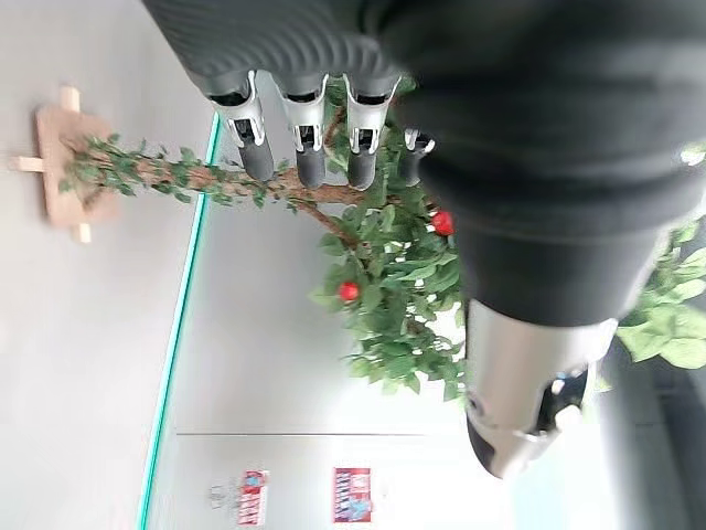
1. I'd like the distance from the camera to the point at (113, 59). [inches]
34.2 inches
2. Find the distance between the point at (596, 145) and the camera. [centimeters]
7.7 centimeters
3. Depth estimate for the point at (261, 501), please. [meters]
1.121 meters
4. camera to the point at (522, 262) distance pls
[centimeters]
10.4 centimeters
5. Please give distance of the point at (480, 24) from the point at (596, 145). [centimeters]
3.6 centimeters
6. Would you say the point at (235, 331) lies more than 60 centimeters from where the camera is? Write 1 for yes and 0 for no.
1
